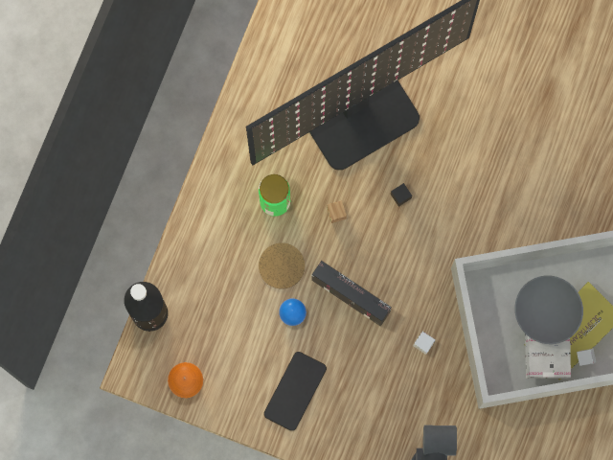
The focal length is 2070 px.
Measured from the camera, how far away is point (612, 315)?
4.30m

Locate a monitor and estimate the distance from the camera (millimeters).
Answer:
(362, 96), 4232 millimeters

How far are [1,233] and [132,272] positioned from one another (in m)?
0.35

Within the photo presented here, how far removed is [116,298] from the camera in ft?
17.15

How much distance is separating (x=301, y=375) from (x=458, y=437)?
350mm

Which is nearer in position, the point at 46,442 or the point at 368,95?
the point at 368,95

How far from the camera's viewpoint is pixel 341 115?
14.433 ft

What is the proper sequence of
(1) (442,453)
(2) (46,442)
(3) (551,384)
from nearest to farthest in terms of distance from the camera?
1. (1) (442,453)
2. (3) (551,384)
3. (2) (46,442)

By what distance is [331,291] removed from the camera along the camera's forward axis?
4312 mm

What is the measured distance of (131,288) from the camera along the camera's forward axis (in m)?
4.04

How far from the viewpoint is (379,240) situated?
4361mm

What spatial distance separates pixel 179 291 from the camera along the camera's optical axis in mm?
4341

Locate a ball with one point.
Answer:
(292, 311)

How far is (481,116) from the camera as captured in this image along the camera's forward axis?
440.9 cm

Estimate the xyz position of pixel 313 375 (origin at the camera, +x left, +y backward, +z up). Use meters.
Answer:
(-0.015, -4.301, -0.301)

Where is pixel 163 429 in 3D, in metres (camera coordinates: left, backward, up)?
(0.357, -5.168, -0.498)

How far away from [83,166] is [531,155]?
3.398 ft

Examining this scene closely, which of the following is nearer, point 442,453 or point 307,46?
point 442,453

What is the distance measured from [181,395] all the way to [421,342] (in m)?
0.51
